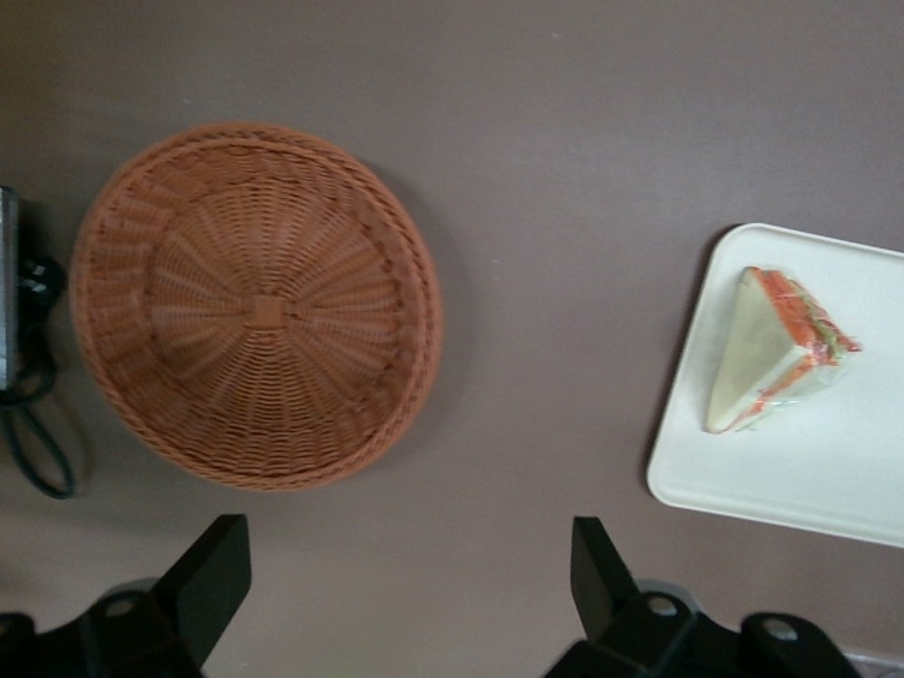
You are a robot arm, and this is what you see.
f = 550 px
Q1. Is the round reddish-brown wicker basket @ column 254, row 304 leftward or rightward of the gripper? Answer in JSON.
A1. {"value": "left"}

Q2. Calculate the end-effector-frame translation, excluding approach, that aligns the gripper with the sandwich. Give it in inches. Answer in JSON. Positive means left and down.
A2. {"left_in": -10.0, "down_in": -0.3}

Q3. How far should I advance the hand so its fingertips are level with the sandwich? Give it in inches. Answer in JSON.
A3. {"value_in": 9.6}

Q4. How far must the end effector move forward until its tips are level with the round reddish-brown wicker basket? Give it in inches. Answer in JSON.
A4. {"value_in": 12.4}

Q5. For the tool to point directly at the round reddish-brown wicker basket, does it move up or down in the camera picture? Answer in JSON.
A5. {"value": "up"}

